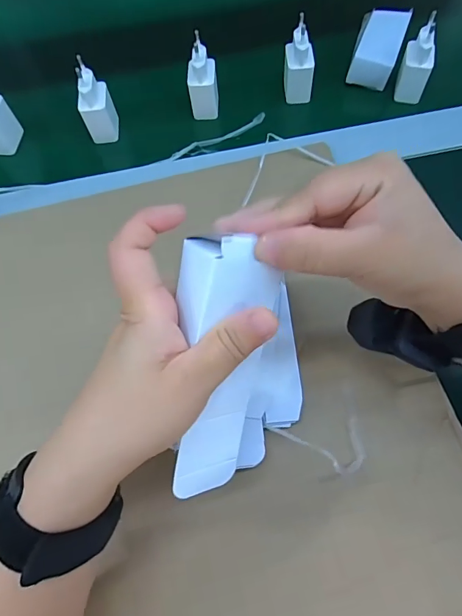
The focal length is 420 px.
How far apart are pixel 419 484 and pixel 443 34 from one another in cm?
61.0

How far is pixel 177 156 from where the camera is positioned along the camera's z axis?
0.42 m

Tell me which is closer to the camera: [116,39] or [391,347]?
[391,347]

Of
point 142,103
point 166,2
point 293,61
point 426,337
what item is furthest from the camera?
point 166,2

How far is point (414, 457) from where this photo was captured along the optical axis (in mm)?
297

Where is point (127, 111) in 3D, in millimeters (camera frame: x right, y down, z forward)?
(-117, -224, 471)

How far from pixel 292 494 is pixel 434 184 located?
1.570 feet

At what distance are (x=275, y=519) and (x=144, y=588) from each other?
99 mm

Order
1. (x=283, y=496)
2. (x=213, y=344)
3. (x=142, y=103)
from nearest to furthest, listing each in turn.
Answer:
(x=213, y=344)
(x=283, y=496)
(x=142, y=103)

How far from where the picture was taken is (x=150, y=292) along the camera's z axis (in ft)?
0.63

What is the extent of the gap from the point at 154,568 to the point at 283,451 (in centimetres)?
11.8

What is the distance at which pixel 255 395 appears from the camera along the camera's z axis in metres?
0.31

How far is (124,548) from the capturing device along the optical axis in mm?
293

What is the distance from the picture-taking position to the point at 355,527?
291 millimetres

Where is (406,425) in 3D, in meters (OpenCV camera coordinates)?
(0.129, 0.086, 0.305)

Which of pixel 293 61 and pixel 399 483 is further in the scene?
pixel 293 61

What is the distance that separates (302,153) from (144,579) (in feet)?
1.21

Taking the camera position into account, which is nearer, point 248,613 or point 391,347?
point 391,347

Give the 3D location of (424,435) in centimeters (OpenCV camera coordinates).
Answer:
(14.0, 9.2, 30.1)

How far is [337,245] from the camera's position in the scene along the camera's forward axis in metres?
0.19

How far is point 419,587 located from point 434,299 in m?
0.19

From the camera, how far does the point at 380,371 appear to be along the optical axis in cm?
31.6

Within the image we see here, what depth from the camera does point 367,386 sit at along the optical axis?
1.029ft
